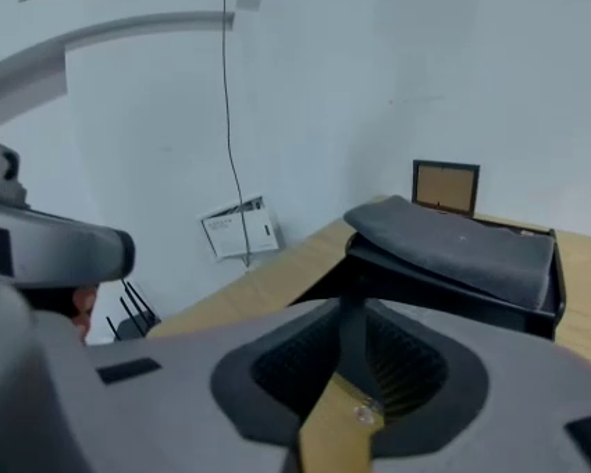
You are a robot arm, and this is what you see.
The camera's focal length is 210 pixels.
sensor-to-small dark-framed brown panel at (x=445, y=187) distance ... 0.358 meters
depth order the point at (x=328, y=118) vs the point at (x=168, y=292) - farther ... the point at (x=168, y=292)
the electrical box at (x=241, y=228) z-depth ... 0.909 meters
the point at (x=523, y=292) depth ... 0.112 meters
